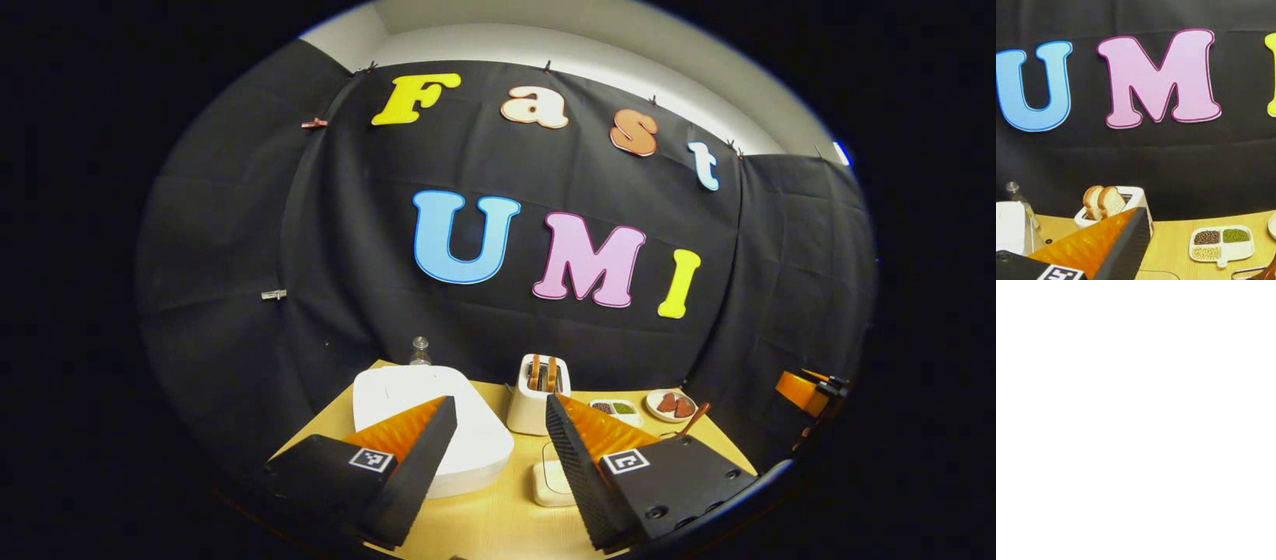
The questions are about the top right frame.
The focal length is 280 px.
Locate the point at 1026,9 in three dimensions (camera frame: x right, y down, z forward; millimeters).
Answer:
(-407, -459, 779)

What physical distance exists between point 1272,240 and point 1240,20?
0.748 metres

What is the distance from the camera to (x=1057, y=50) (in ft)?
2.672

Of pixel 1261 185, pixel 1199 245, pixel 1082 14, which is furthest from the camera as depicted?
pixel 1261 185

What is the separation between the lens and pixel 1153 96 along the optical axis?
827mm

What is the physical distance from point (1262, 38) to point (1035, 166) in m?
0.926

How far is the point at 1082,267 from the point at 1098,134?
2.602 ft

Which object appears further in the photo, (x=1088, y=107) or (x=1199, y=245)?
(x=1088, y=107)

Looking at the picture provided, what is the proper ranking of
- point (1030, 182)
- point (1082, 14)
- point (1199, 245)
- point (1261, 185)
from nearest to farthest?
1. point (1199, 245)
2. point (1082, 14)
3. point (1261, 185)
4. point (1030, 182)

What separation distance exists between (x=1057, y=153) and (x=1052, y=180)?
121 mm

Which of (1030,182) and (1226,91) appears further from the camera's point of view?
(1030,182)

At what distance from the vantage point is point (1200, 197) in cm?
89.9

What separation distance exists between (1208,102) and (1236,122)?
0.118 metres

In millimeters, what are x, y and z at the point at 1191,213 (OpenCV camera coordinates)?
(177, 300, 920)

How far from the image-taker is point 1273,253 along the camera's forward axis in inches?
21.40

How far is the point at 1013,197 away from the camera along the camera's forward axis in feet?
2.539

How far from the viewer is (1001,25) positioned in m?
0.790

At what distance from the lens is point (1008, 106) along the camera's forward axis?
0.882 metres

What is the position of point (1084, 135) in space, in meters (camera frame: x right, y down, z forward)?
(-0.171, -0.012, 0.885)

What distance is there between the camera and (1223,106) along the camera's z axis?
0.810 m

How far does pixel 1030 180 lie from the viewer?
0.960 m

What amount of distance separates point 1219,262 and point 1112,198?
0.299 meters

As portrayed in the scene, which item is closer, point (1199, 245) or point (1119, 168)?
point (1199, 245)
